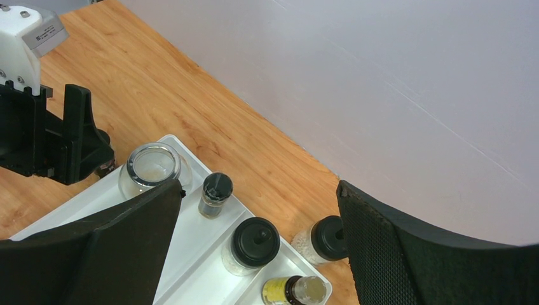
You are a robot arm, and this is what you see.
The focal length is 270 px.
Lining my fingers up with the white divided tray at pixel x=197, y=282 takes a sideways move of 98 mm to the left.
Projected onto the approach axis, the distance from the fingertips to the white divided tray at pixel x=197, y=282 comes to 31 mm.
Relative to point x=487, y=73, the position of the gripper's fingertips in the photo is lower.
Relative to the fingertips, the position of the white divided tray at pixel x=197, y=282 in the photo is lower.
